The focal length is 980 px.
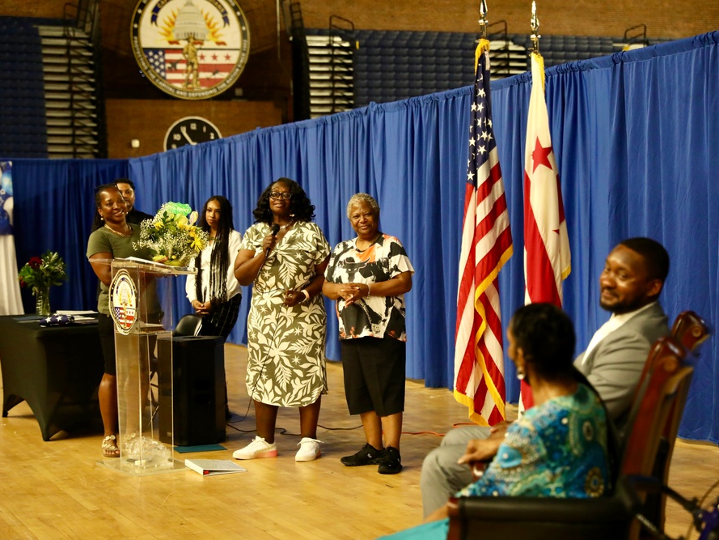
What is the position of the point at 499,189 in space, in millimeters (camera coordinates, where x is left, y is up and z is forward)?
(-717, 410, 5014)

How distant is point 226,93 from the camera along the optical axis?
1536cm

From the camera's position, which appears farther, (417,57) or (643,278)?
(417,57)

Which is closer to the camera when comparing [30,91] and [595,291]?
[595,291]

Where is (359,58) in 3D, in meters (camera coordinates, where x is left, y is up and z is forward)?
(0.00, 3.25, 15.06)

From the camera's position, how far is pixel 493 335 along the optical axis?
16.3ft

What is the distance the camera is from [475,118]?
514cm

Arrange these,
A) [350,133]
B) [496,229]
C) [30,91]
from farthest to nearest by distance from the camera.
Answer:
1. [30,91]
2. [350,133]
3. [496,229]

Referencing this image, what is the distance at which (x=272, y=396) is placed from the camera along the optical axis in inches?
210

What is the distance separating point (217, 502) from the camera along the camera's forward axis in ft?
14.9

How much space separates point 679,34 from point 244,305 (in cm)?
955

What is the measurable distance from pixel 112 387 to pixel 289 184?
157 cm

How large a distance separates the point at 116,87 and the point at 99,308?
9979mm

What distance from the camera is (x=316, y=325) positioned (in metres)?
5.38

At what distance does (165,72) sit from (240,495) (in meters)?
11.5

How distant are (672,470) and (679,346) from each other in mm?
2747

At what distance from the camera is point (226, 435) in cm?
617

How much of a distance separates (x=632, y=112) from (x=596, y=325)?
4.24 feet

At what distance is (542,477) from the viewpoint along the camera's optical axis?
97.1 inches

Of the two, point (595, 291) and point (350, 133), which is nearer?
point (595, 291)

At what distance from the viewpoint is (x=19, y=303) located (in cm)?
1358

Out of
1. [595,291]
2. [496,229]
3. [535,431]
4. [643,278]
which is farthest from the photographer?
[595,291]

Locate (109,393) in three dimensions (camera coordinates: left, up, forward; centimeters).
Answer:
(144, -71, 564)
